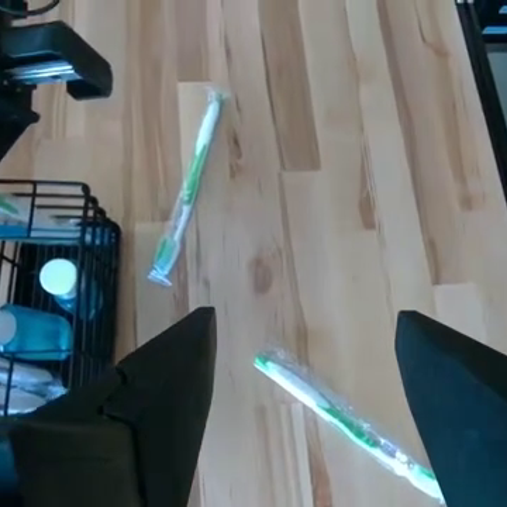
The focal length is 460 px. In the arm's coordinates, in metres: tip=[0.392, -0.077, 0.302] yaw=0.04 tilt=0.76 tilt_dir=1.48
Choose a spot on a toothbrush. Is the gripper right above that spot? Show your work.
Toothbrush: at (169, 244)
Where the gripper would land: (238, 418)
Error right in the picture ≈ -0.063 m
Error up in the picture ≈ 0.140 m
Picture right, in the arm's axes = (cos(yaw), sin(yaw)) = (cos(0.04), sin(0.04)) = (0.999, 0.040)
Picture up, in the arm's axes = (-sin(yaw), cos(yaw)) = (-0.040, 0.999)
Move = error right · picture right + error up · picture up = -0.063 · (0.999, 0.040) + 0.140 · (-0.040, 0.999) = (-0.069, 0.137) m
New position = tip + move = (0.392, -0.077) + (-0.069, 0.137) = (0.323, 0.060) m
Distance to move = √((-0.069)² + 0.137²) = 0.153 m
Lined up (within 0.02 m)? 0.153 ≥ 0.02, so no
